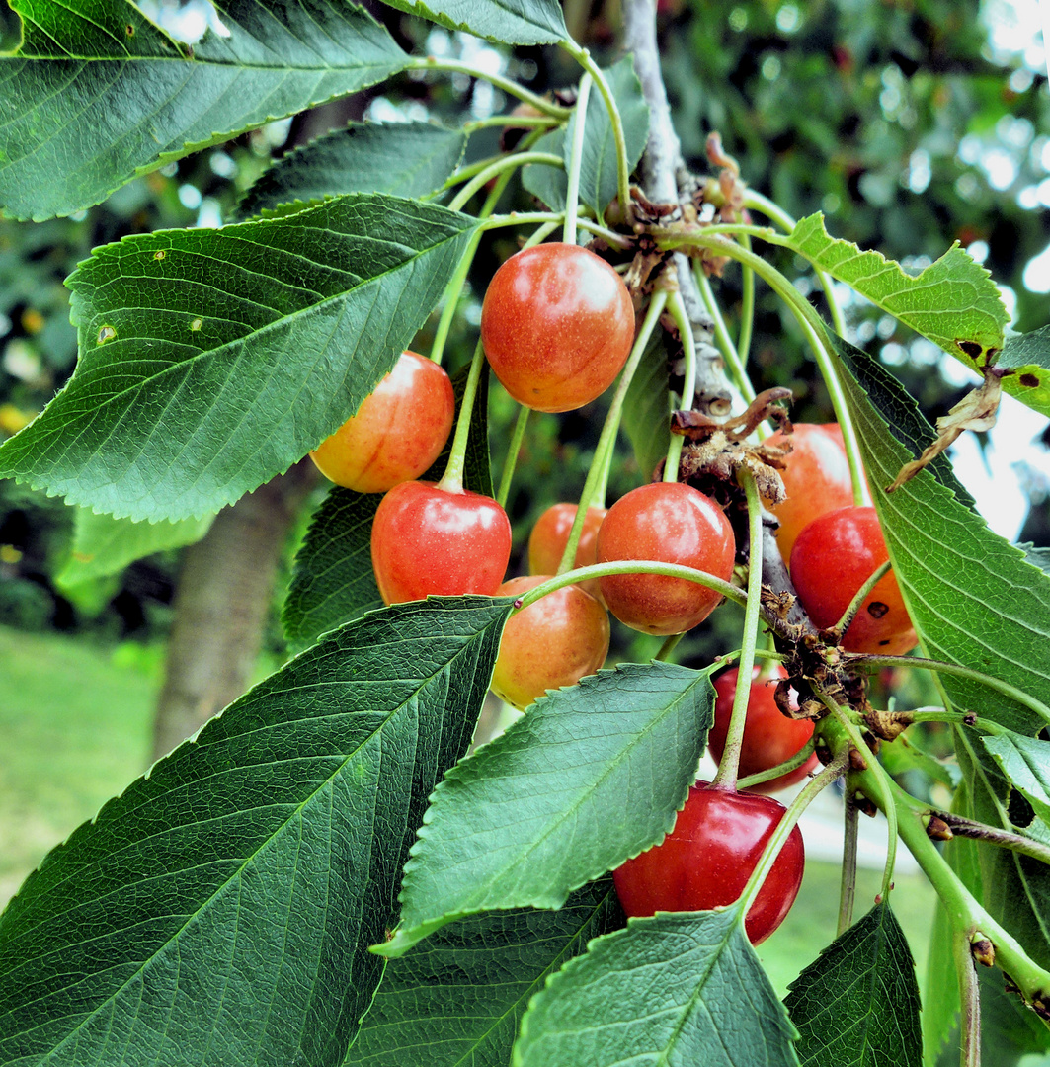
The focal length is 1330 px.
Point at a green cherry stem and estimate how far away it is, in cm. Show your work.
Location: (746, 643)
Opposite edges: (730, 787), (749, 470)
Size in pixels = sqrt((749 - 730)^2 + (787 - 470)^2) = 318 px
Real size ≈ 3.7 cm
Depth = focal length * real size / size in pixels = 1330 * 3.7 / 318 = 15.5 cm
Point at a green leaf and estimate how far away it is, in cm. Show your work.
Location: (558, 797)
Opposite edges: (379, 947), (708, 682)
Size in pixels = sqrt((708 - 379)^2 + (947 - 682)^2) = 422 px
Real size ≈ 4.4 cm
Depth = focal length * real size / size in pixels = 1330 * 4.4 / 422 = 13.9 cm
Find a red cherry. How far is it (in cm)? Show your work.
Location: (715, 861)
Opposite edges: (612, 880), (802, 846)
Size in pixels = sqrt((802 - 612)^2 + (880 - 846)^2) = 193 px
Real size ≈ 2.1 cm
Depth = focal length * real size / size in pixels = 1330 * 2.1 / 193 = 14.5 cm
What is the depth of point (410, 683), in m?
0.153
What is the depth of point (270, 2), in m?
0.180
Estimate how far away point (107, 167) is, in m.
0.168
